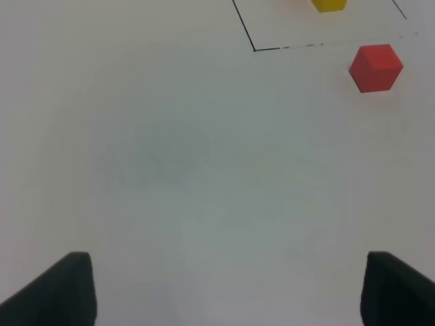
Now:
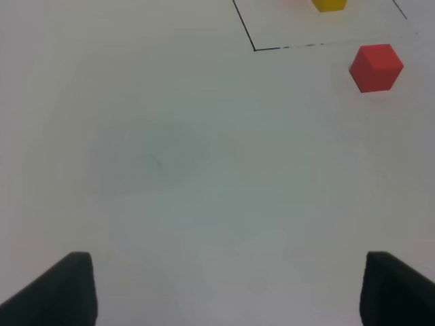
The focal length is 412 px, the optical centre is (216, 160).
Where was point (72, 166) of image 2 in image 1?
[71, 166]
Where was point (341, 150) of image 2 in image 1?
[341, 150]
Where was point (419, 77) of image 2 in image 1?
[418, 77]
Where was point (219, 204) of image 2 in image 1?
[219, 204]
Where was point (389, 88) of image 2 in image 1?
[389, 88]
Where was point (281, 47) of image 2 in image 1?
[280, 48]
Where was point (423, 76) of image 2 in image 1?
[423, 76]
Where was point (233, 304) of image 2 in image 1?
[233, 305]
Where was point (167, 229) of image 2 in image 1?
[167, 230]
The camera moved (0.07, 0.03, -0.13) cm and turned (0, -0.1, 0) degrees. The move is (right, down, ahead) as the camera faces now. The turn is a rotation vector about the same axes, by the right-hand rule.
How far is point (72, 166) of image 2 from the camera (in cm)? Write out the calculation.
Match in image 1: (71, 166)
Lens distortion: small
With the camera's turn undone = (71, 166) rotated by (0, 0.1, 0) degrees = (72, 166)
Shift in x = 72 - 72 = 0 px, too small to triangulate
Depth by eye ~ 39.6 cm
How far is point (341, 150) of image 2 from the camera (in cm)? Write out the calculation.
Match in image 1: (341, 150)
Lens distortion: small
With the camera's turn undone = (341, 150) rotated by (0, 0.1, 0) degrees = (342, 150)
Shift in x = 342 - 341 = 1 px, too small to triangulate
Depth by eye ~ 42.9 cm
